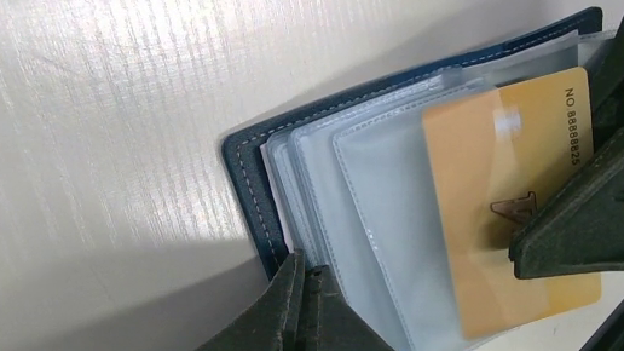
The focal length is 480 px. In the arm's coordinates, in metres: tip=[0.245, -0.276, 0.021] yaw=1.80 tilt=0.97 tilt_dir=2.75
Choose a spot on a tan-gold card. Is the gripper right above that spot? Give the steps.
Tan-gold card: pixel (507, 144)
Where the gripper would land: (296, 270)
Gap right in the image: about 0.045 m
Gap up in the image: about 0.041 m
Image right, in the arm's axes = (cos(yaw), sin(yaw)) = (cos(1.80), sin(1.80)) = (-0.227, 0.974)
Image up, in the arm's axes = (-sin(yaw), cos(yaw)) = (-0.974, -0.227)
Move = gap right * image right + gap up * image up = 0.045 * (-0.227, 0.974) + 0.041 * (-0.974, -0.227) = (-0.050, 0.035) m
Goal = tip + move = (0.245, -0.276) + (-0.050, 0.035) = (0.195, -0.241) m
Length of the move = sqrt((-0.050)^2 + 0.035^2) = 0.061 m
Lined up (within 0.02 m)? 0.061 >= 0.02, so no
